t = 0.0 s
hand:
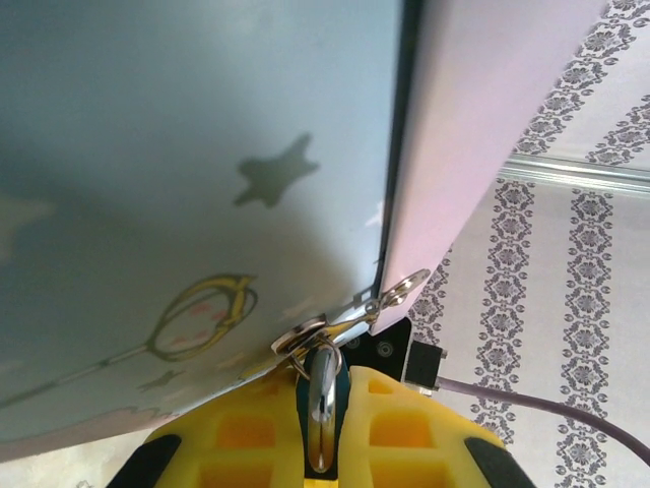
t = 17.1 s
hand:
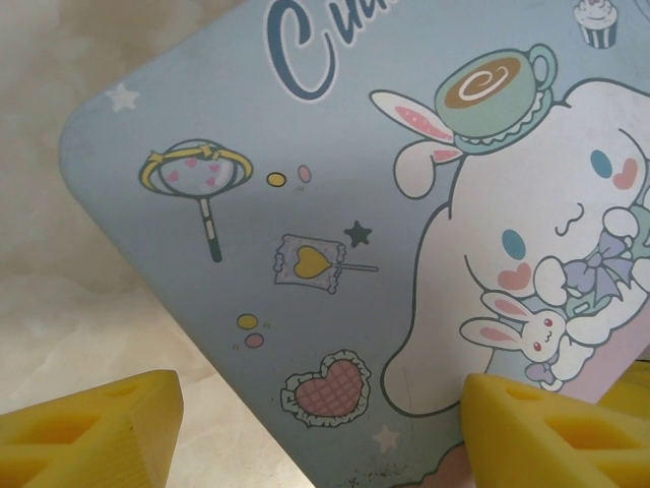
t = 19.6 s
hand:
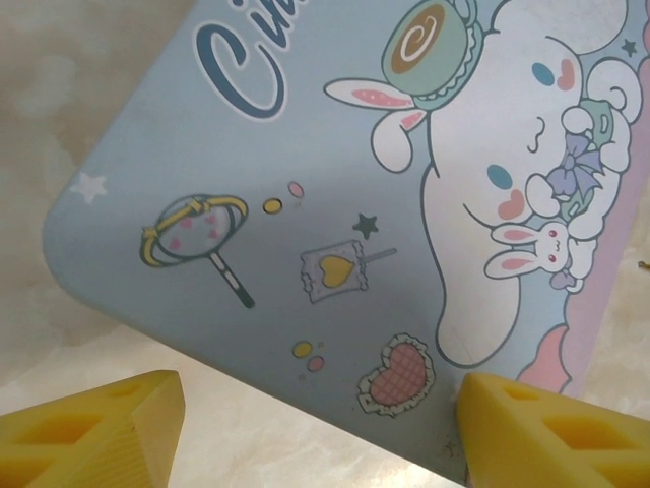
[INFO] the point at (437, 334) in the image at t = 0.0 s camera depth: 69.5 cm.
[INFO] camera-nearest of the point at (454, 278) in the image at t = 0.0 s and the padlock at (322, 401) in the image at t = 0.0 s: The padlock at (322, 401) in the image at t = 0.0 s.
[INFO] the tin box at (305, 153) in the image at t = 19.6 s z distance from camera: 8.5 cm.
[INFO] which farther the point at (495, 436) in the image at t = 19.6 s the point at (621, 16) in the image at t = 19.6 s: The point at (621, 16) in the image at t = 19.6 s.
